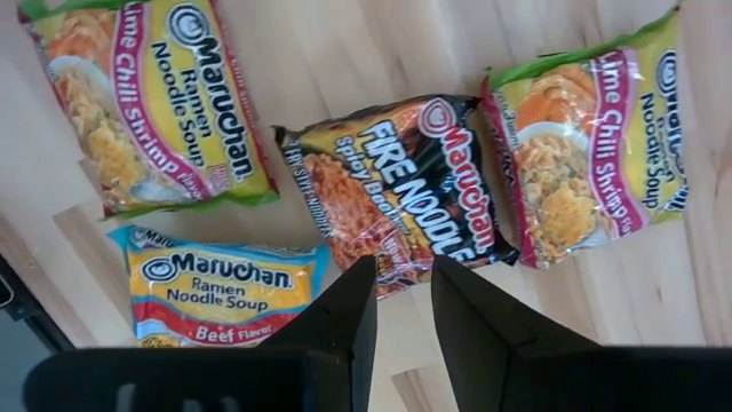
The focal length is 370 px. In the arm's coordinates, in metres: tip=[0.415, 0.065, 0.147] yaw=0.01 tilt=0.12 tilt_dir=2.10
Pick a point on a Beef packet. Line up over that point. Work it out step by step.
Beef packet: pixel (384, 161)
Spot straight below the gripper: (402, 196)
Offset right in the picture ≈ -0.011 m
Offset up in the picture ≈ 0.019 m
Picture right, in the arm's axes = (cos(yaw), sin(yaw)) = (cos(0.01), sin(0.01)) = (1.000, 0.010)
Picture up, in the arm's axes = (-sin(yaw), cos(yaw)) = (-0.010, 1.000)
Move = offset right × picture right + offset up × picture up = -0.011 × (1.000, 0.010) + 0.019 × (-0.010, 1.000) = (-0.011, 0.019) m
New position = tip + move = (0.415, 0.065) + (-0.011, 0.019) = (0.404, 0.084) m
Length of the move = √((-0.011)² + 0.019²) = 0.022 m
Lined up to begin with (within 0.02 m)? 0.022 ≥ 0.02, so no
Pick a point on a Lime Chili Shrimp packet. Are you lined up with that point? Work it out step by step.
Lime Chili Shrimp packet: pixel (583, 104)
Spot straight below the gripper: (402, 196)
Offset right in the picture ≈ 0.094 m
Offset up in the picture ≈ 0.049 m
Picture right, in the arm's axes = (cos(yaw), sin(yaw)) = (cos(0.01), sin(0.01)) = (1.000, 0.010)
Picture up, in the arm's axes = (-sin(yaw), cos(yaw)) = (-0.010, 1.000)
Move = offset right × picture right + offset up × picture up = 0.094 × (1.000, 0.010) + 0.049 × (-0.010, 1.000) = (0.094, 0.050) m
New position = tip + move = (0.415, 0.065) + (0.094, 0.050) = (0.509, 0.115) m
Length of the move = √(0.094² + 0.050²) = 0.106 m
Lined up (within 0.02 m)? 0.106 ≥ 0.02, so no
